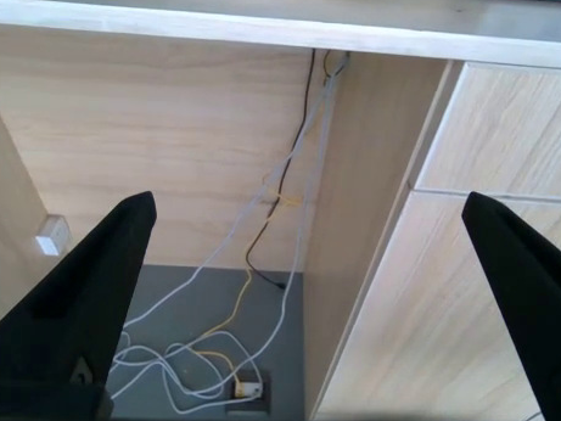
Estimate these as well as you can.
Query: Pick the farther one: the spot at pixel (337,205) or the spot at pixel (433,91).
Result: spot at pixel (337,205)
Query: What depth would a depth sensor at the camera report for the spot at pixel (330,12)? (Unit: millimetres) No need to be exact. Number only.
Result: 272
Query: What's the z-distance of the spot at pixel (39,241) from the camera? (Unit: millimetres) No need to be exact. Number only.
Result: 1080
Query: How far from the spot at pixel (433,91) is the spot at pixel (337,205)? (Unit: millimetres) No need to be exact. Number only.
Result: 419
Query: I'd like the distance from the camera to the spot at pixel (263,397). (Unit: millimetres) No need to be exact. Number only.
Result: 1028
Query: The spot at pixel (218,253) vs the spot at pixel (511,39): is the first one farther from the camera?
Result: yes
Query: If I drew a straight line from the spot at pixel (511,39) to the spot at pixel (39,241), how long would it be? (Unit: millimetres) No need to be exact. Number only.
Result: 1154
